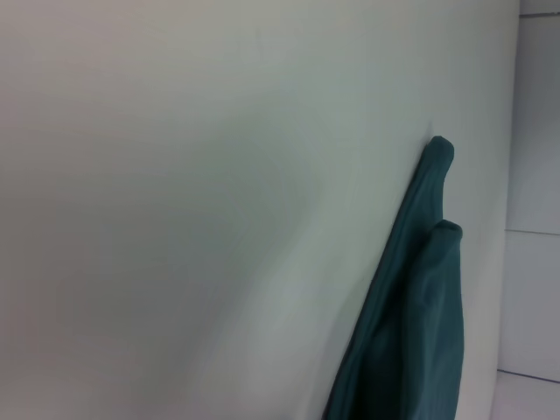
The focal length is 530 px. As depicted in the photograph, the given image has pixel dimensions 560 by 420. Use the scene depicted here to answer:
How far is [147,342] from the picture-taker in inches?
4.21

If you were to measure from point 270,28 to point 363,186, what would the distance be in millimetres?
100

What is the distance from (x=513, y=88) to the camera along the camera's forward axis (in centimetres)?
86.9

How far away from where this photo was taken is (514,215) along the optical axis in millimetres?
1002

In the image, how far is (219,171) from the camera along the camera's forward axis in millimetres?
125

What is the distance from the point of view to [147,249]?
0.104 m

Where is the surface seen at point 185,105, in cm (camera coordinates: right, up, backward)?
(-1.9, 2.3, -11.1)

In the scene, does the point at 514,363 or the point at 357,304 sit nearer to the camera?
the point at 357,304

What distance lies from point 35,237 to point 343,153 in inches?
5.33

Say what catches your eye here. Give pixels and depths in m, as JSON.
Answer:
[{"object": "pale desk", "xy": [192, 211], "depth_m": 0.116}, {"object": "shirt", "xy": [411, 324], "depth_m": 0.251}]

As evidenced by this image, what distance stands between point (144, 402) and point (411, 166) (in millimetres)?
229

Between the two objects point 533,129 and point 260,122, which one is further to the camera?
point 533,129

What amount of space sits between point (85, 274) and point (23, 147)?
24 mm

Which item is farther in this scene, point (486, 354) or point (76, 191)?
point (486, 354)

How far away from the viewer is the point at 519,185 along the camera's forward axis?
967mm

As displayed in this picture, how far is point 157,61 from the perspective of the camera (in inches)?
4.03

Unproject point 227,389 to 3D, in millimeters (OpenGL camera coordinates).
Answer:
(-12, -45, -138)

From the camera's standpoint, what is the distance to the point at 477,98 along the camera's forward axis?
0.514 metres
